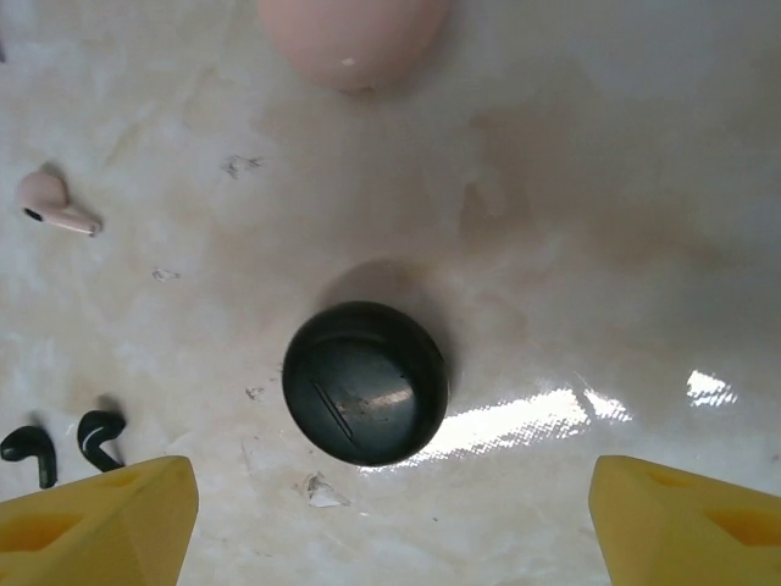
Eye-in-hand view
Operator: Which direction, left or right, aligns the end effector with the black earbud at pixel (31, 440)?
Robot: Left
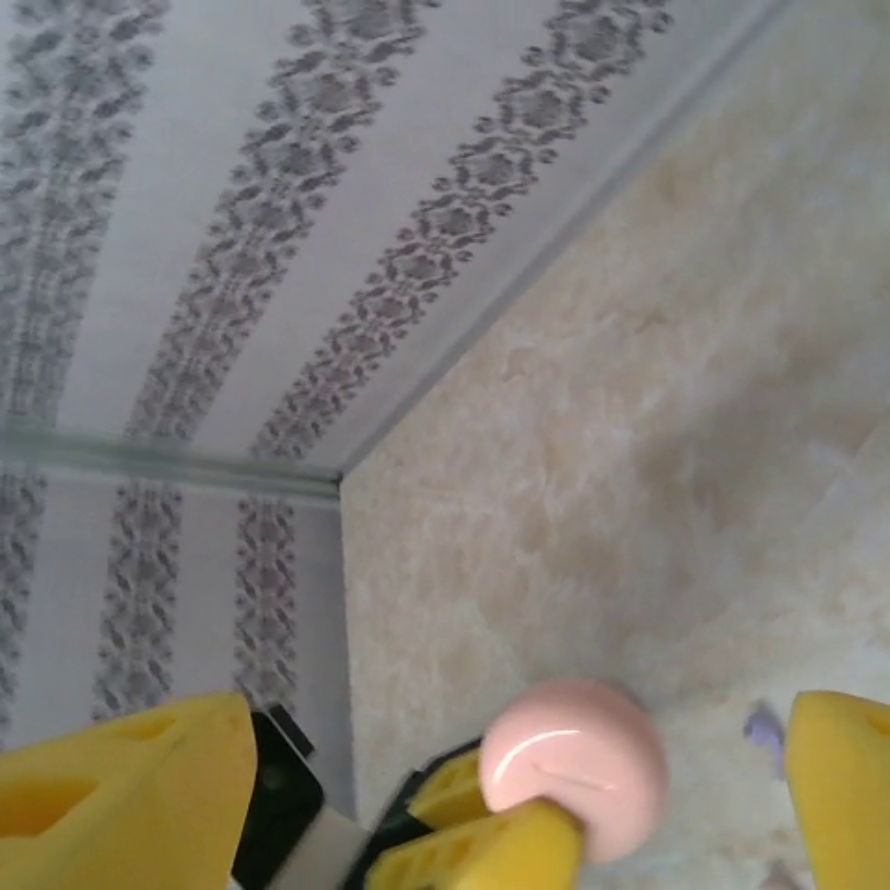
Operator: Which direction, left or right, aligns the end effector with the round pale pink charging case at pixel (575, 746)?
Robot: Right
